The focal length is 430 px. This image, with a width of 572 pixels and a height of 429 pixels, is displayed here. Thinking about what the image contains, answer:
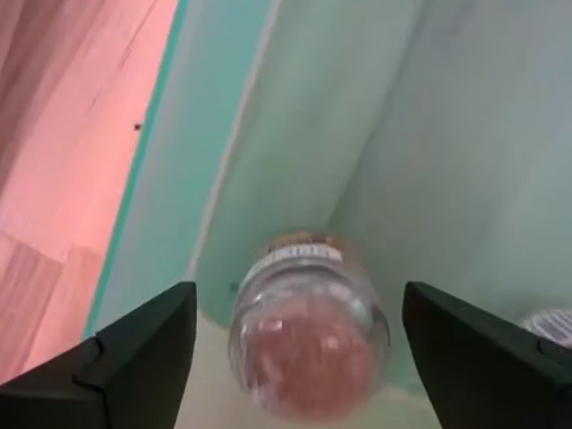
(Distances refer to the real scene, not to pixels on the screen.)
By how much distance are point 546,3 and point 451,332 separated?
4.35 inches

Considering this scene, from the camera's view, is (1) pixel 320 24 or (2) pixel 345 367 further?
(1) pixel 320 24

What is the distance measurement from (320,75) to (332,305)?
0.259 ft

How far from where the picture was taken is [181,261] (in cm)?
15.2

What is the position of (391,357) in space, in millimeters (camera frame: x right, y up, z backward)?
(39, -53, -158)

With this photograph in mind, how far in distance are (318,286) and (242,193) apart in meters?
0.060

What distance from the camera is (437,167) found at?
14.4 centimetres

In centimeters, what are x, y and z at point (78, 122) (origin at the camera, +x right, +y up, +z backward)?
(-7.2, 3.2, -14.4)

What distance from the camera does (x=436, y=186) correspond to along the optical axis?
0.145m

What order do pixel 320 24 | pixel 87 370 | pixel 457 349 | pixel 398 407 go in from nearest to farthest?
pixel 87 370
pixel 457 349
pixel 320 24
pixel 398 407

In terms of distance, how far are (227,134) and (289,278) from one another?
6.3cm

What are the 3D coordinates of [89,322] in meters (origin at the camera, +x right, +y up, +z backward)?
(-0.075, -0.041, -0.158)

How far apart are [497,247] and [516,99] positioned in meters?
0.049

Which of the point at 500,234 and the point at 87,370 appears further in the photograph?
the point at 500,234

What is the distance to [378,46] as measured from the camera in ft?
0.449

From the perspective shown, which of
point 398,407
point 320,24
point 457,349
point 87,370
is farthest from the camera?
point 398,407

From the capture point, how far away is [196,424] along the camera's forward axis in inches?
6.48

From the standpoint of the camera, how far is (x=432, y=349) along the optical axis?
9.2 centimetres

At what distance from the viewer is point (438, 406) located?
9.1cm

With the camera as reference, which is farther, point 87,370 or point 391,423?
point 391,423

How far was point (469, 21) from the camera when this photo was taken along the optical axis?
0.135m

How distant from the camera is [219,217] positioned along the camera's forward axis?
0.488 ft

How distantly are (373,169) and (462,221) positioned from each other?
0.035 metres
